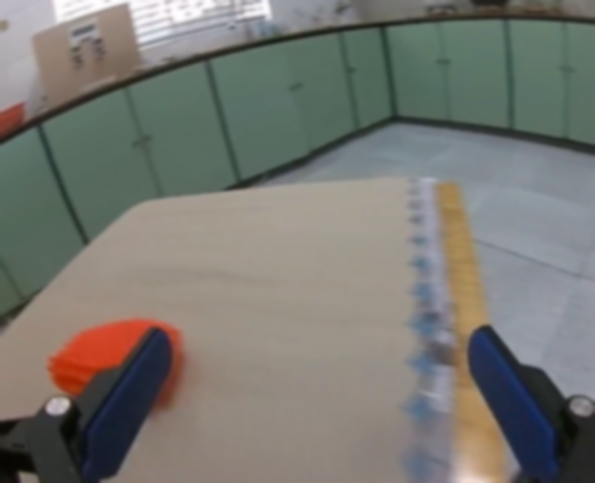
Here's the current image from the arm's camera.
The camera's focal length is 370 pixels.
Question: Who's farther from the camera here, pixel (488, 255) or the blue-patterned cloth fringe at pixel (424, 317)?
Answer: Pixel (488, 255).

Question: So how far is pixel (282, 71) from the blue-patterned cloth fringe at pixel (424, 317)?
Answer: 1.88 meters.

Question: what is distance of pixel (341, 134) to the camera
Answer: 2.26 meters.

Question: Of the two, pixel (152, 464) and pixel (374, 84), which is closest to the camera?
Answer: Pixel (152, 464).

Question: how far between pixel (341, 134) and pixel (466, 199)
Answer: 1.10 meters.

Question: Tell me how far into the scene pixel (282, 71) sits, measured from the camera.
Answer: 1.85 meters.

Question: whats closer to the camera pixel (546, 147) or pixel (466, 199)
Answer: Pixel (466, 199).

